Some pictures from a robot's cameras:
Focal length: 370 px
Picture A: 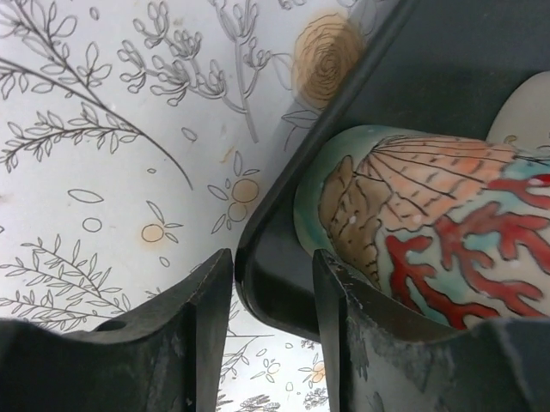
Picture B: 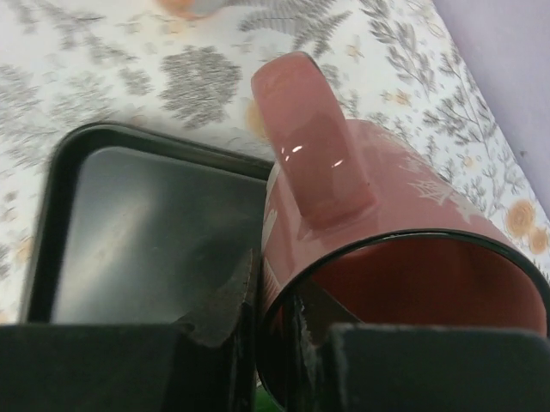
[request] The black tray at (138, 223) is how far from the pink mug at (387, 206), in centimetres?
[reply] 22.9 centimetres.
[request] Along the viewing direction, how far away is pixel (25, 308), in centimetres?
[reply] 25.7 centimetres.
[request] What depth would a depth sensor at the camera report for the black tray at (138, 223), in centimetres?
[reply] 28.2 centimetres.
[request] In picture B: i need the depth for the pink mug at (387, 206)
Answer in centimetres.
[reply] 9.7 centimetres.
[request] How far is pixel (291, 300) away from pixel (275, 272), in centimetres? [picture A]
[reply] 2.0 centimetres.
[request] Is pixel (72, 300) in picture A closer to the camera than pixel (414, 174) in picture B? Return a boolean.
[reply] False
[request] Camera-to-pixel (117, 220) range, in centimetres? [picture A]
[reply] 13.9 centimetres.
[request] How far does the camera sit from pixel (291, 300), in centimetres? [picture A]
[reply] 19.1 centimetres.
